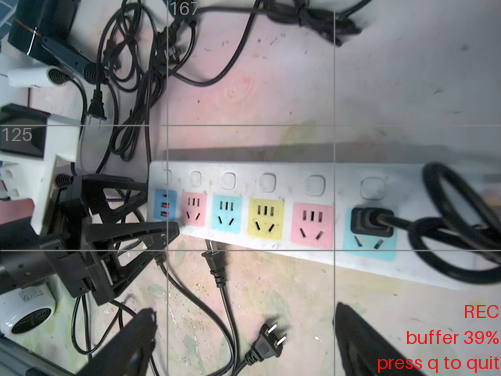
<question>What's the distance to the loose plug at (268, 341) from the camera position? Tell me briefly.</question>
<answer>It's 20.7cm away.</answer>
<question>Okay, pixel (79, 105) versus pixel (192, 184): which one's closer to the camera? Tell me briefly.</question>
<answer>The closer one is pixel (192, 184).</answer>
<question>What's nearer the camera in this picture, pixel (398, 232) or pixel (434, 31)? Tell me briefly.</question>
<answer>Pretty sure it's pixel (398, 232).</answer>
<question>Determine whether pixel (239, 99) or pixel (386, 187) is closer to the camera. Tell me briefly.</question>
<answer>Pixel (386, 187) is in front.</answer>
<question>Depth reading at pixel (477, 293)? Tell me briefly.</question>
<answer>Its depth is about 16.1cm.</answer>
